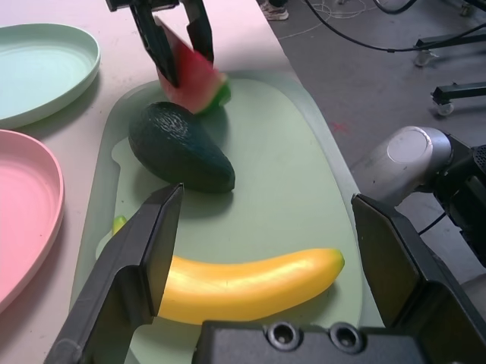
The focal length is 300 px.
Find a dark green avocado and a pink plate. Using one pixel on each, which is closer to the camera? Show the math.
Dark green avocado: at (169, 140), depth ≈ 22.0 cm
Pink plate: at (31, 176), depth ≈ 25.6 cm
Compare the depths: 22.0 < 25.6
Closer: dark green avocado
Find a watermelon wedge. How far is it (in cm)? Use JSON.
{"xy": [203, 91], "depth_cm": 28.3}
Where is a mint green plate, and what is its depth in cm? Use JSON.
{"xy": [49, 61], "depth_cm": 37.0}
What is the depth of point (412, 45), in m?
1.869
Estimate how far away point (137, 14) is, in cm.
25.8
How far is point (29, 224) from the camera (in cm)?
22.7
